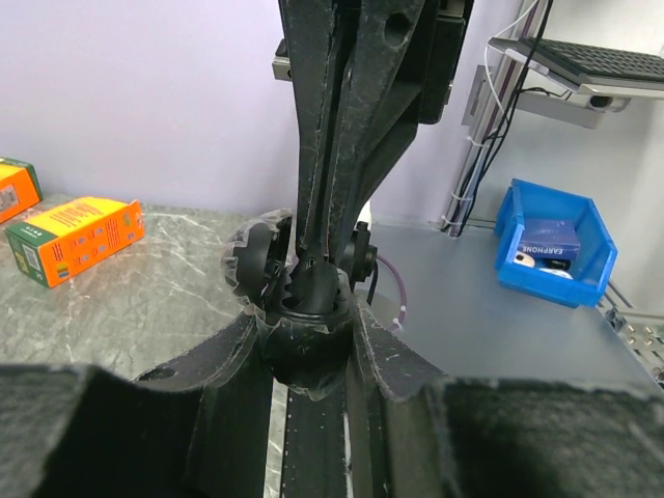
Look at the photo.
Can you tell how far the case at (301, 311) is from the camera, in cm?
The depth is 12.5 cm.

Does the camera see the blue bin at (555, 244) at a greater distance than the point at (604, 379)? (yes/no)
yes

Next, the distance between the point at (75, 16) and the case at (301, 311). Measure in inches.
Straight line: 28.9 in.

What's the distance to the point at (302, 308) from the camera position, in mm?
Estimated at 126 mm.

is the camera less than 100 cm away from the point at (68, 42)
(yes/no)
yes

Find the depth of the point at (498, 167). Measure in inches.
It's roughly 32.6 in from the lens.

